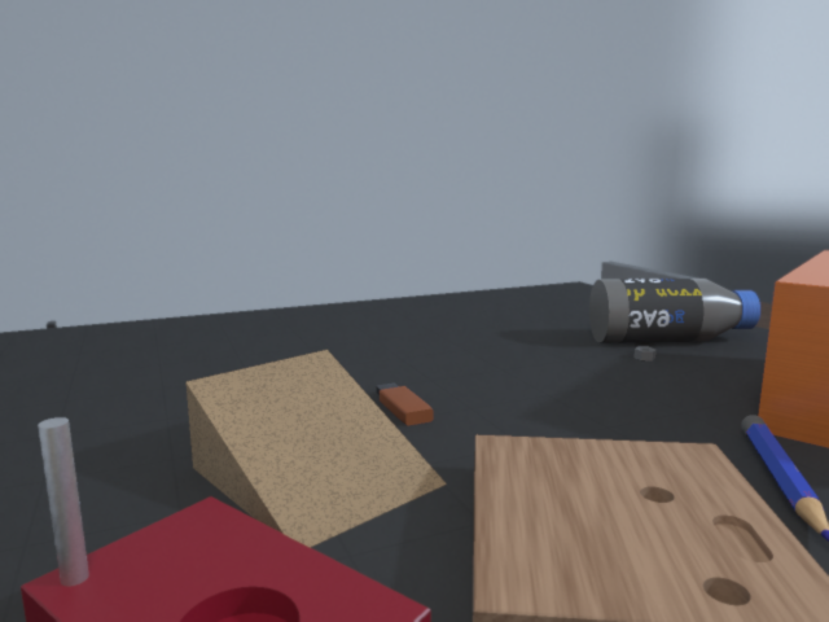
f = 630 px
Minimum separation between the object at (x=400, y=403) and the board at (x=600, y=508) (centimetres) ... 6
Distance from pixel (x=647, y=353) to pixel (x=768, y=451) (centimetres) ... 16
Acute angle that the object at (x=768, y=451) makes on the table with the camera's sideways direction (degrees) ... 76
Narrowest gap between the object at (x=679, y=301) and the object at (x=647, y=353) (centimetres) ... 2
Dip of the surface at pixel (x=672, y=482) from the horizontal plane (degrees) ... 0
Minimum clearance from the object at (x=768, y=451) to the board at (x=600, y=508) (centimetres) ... 2
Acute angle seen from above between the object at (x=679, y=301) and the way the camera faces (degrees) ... 89
